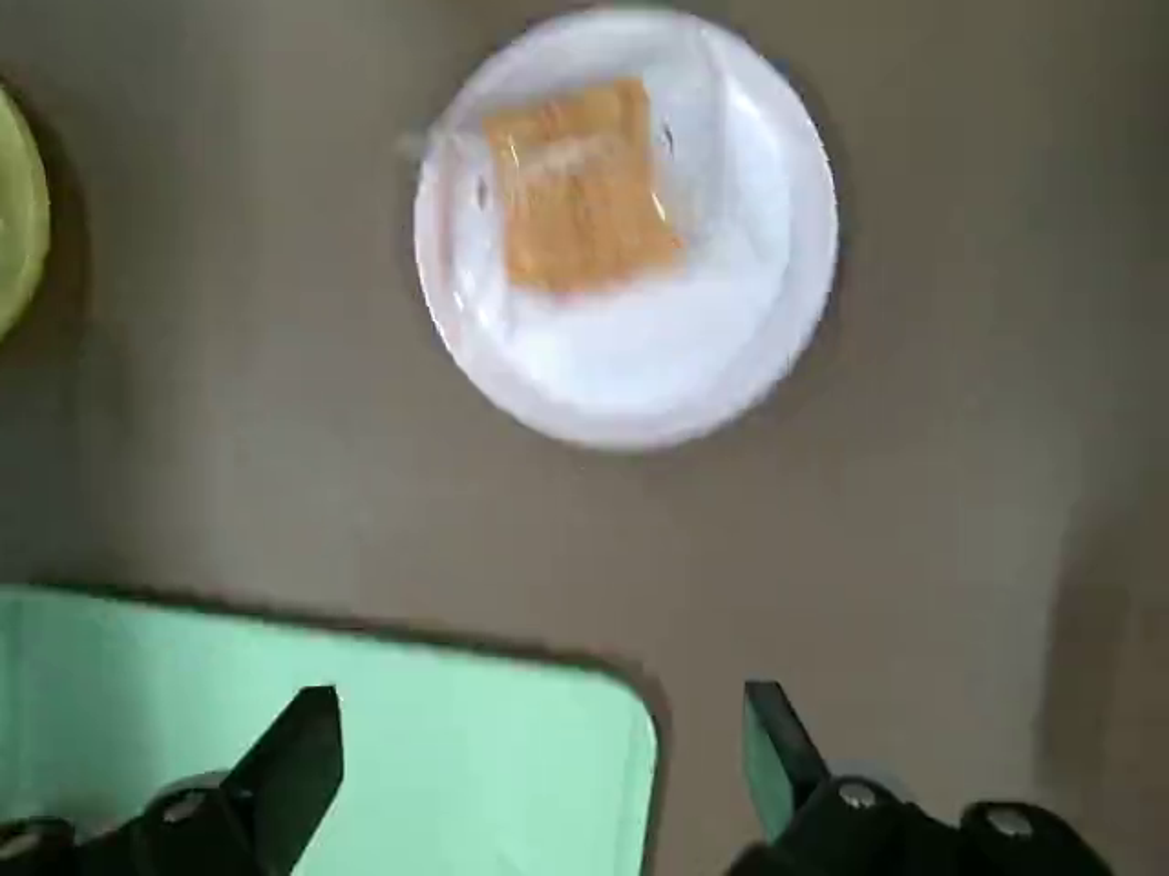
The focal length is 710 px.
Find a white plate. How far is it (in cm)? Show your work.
Pixel: (731, 347)
Edge pixels: (415, 229), (837, 229)
Span in pixels = 837 − 415 = 422 px
True span ≈ 18.7 cm
Distance = focal length × true span ÷ span in pixels = 710 × 18.7 ÷ 422 = 31.5 cm
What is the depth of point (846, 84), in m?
0.309
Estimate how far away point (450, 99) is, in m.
0.326
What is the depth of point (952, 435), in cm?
32.7
